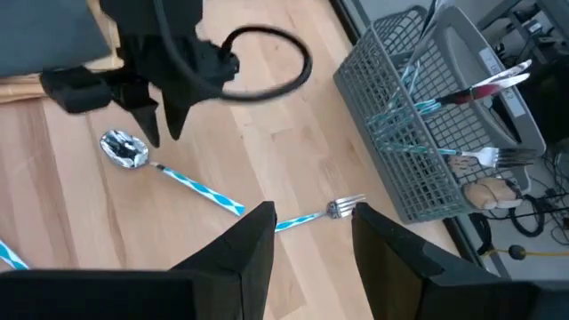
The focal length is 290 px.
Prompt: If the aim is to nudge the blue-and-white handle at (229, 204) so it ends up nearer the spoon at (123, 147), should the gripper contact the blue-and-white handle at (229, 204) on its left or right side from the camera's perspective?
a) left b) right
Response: b

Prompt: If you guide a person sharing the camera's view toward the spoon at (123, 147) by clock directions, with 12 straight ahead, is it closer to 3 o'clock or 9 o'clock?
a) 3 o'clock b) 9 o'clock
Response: b

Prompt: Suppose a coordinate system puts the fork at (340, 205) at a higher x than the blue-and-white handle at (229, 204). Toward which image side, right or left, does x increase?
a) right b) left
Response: a

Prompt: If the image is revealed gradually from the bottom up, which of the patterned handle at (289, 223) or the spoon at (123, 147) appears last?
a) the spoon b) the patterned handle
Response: a

